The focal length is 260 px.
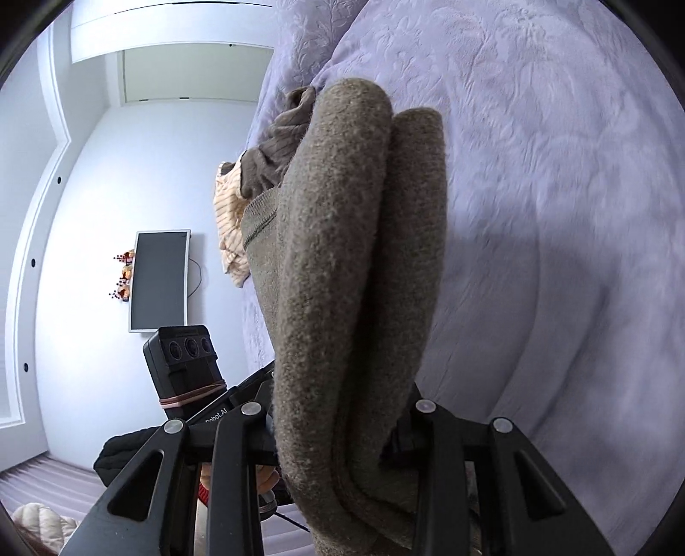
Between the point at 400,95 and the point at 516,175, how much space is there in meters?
0.187

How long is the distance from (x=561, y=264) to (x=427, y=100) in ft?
0.678

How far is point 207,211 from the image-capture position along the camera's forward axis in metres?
1.853

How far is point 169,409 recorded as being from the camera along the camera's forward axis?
0.552 ft

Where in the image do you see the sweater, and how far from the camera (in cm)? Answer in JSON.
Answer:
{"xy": [355, 257], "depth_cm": 5.5}

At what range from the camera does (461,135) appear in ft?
0.566

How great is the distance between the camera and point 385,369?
0.206ft

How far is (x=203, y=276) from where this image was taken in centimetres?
171.3

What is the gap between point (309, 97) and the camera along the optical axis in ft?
1.323

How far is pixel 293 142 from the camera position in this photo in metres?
0.460

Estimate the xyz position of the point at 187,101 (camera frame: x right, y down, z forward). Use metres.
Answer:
(-1.668, -2.126, 2.014)

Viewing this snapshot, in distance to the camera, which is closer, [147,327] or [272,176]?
[272,176]

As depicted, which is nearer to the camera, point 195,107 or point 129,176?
point 129,176

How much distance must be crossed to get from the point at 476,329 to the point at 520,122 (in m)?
0.159

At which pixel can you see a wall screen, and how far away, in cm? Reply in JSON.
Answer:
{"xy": [159, 278], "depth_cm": 150.7}

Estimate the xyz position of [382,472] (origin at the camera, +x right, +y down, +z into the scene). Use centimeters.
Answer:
(1.5, 5.9, 6.9)

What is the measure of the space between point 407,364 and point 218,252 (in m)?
1.993

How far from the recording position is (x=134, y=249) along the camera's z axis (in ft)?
4.783

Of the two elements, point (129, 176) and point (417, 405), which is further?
point (129, 176)
